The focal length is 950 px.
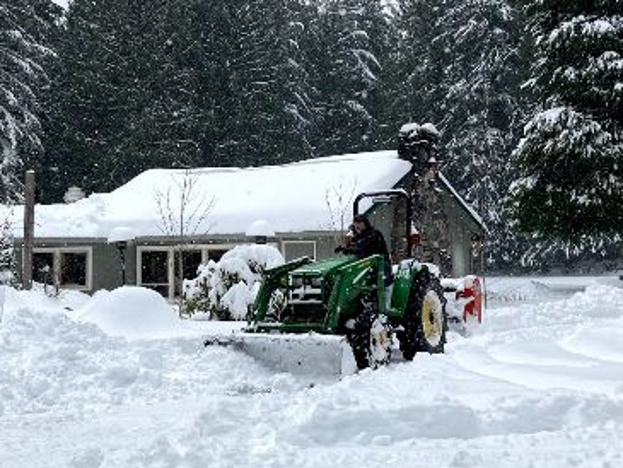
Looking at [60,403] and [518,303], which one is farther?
[518,303]

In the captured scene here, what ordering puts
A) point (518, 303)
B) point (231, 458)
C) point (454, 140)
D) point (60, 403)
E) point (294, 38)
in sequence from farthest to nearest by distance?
point (294, 38), point (454, 140), point (518, 303), point (60, 403), point (231, 458)

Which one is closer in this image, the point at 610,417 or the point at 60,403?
the point at 610,417

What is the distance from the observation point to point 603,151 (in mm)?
26041

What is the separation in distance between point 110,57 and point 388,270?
3793 centimetres

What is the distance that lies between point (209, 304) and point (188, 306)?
0.88 m

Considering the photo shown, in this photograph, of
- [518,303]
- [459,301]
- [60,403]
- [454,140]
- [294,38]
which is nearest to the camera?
[60,403]

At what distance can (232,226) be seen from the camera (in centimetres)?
2955

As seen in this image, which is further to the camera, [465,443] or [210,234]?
[210,234]

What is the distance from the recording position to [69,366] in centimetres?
1253

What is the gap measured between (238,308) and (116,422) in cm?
1037

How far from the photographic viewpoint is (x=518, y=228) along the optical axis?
93.5 feet

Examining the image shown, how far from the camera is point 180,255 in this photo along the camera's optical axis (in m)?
30.8

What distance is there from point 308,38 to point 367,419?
51.5 meters

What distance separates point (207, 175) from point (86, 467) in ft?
89.6

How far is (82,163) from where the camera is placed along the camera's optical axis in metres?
47.9

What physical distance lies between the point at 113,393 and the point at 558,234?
19288mm

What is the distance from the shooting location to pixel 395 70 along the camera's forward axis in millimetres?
51761

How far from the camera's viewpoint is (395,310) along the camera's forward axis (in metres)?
12.6

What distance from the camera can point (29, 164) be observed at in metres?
45.5

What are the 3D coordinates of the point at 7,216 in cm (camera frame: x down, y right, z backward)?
(-57, -1011, -3098)

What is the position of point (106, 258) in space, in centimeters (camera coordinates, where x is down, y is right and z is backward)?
(84, -693, -3190)

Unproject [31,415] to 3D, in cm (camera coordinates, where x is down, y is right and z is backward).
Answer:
(186, -286, -967)
